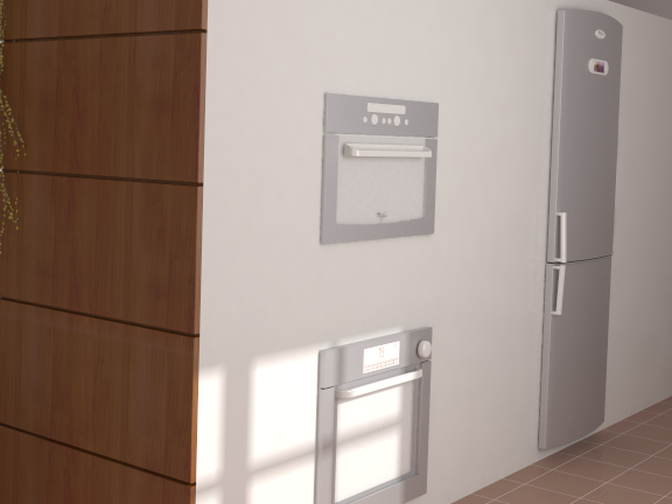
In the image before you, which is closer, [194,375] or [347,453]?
[194,375]

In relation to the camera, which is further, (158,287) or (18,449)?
(18,449)

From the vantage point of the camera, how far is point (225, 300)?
284cm

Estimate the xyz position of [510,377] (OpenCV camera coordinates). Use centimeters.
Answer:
(70, 50, 415)

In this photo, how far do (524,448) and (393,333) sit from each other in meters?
1.14

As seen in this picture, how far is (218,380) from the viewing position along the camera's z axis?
2.84 metres

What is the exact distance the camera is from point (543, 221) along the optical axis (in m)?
4.26

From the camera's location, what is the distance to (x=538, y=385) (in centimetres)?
436

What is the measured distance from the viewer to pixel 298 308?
10.1 feet

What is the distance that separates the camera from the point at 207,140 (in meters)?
2.72

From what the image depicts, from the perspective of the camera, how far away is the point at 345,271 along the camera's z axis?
3.25m

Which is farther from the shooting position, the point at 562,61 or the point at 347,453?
the point at 562,61

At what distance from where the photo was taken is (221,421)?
9.40 feet

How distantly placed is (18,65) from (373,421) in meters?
1.59

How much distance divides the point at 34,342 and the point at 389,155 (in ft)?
4.04

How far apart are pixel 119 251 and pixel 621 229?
2.80 metres

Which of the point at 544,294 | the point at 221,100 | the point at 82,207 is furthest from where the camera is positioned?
the point at 544,294

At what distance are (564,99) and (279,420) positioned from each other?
6.44ft

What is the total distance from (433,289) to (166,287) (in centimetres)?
116

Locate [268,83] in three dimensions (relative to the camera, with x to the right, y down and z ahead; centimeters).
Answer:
(-19, -47, 289)

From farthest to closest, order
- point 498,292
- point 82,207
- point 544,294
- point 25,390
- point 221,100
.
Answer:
point 544,294 > point 498,292 > point 25,390 > point 82,207 > point 221,100

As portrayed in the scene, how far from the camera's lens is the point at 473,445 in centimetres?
397

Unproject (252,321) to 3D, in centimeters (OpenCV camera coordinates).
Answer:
(-23, 19, 293)
